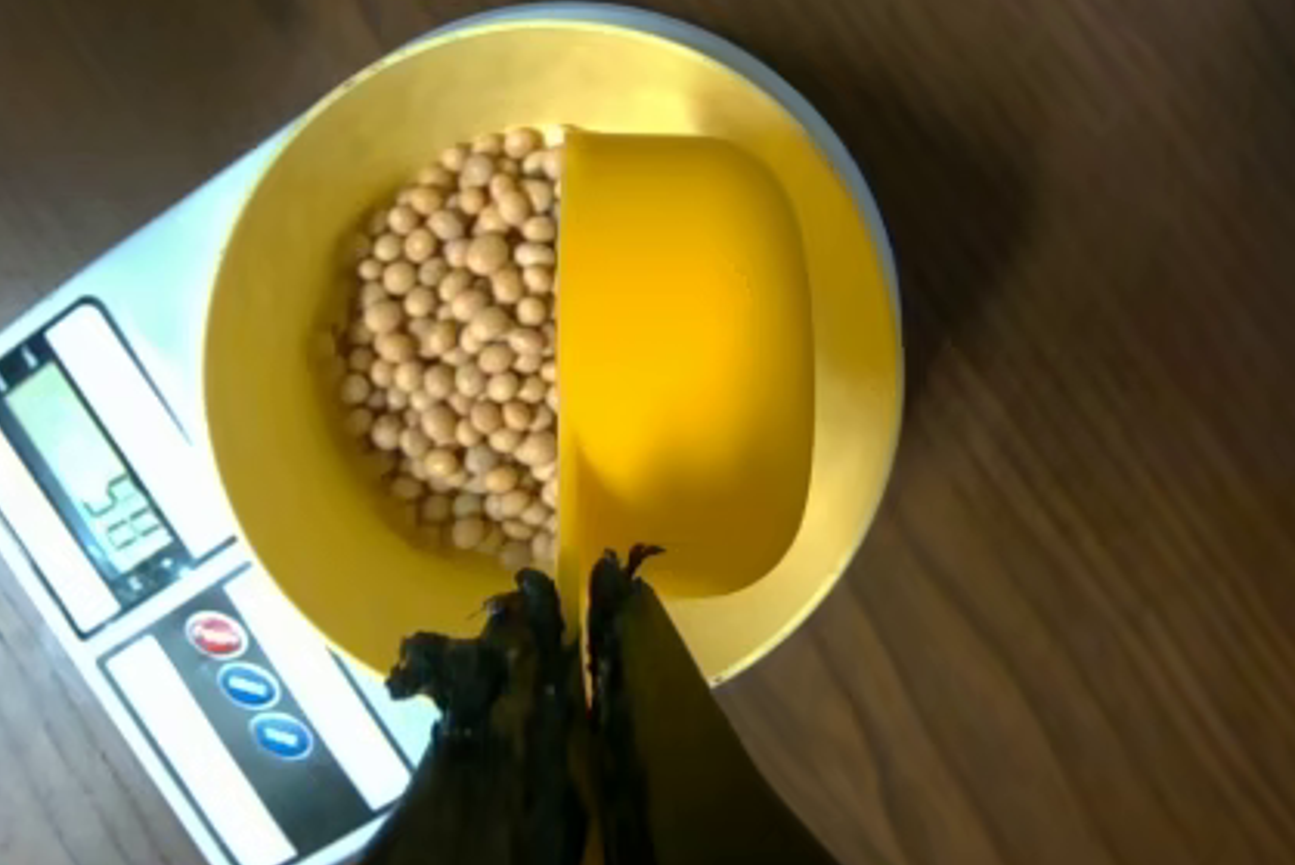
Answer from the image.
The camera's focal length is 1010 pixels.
If the robot picked up the yellow scoop at pixel column 689, row 354, it would carry it to the white scale at pixel column 277, row 742 by moving it to the left in the frame.
Sliding the yellow scoop at pixel column 689, row 354 over to the white scale at pixel column 277, row 742 would move it in the image in this vertical direction: down.
toward the yellow scoop at pixel column 689, row 354, the camera-relative depth direction for the white scale at pixel column 277, row 742: closer
